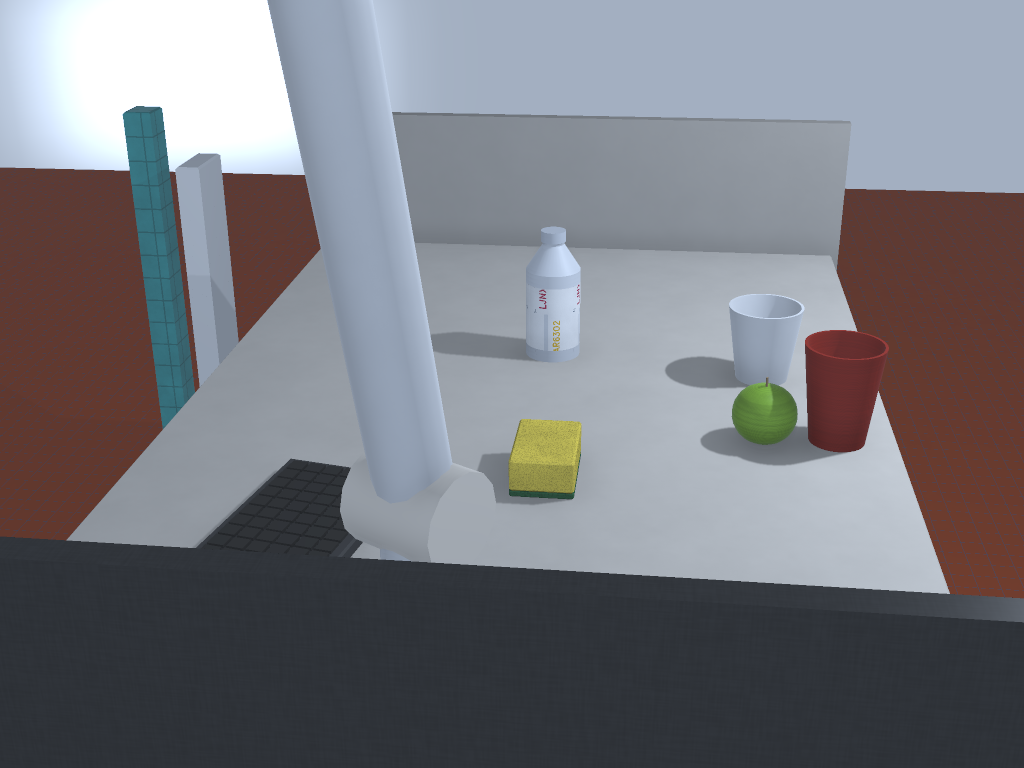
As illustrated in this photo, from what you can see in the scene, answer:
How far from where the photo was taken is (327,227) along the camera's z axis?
0.788 meters

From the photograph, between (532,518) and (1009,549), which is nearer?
(532,518)

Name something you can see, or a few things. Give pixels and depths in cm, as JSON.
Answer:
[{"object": "sponge", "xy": [545, 459], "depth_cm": 121.3}]

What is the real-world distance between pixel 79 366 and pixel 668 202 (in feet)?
8.186

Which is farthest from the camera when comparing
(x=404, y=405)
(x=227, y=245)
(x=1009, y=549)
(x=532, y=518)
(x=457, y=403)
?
(x=1009, y=549)

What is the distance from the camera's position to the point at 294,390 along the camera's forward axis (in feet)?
4.806

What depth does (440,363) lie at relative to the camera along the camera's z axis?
1537 millimetres

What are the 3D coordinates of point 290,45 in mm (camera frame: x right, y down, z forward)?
(-127, -194, 726)

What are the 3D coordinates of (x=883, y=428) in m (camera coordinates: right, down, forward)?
(0.400, 0.048, 1.362)

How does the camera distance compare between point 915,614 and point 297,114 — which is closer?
point 915,614

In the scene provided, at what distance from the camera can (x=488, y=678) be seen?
61.3 cm

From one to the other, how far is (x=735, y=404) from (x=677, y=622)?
0.752m

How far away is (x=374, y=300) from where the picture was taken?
80.7cm

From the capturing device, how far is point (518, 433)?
1266mm

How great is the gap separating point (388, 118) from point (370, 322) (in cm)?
13.2

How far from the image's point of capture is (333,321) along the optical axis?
1.673 m

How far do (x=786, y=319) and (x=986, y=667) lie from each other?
875 mm

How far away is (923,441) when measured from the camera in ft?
10.986
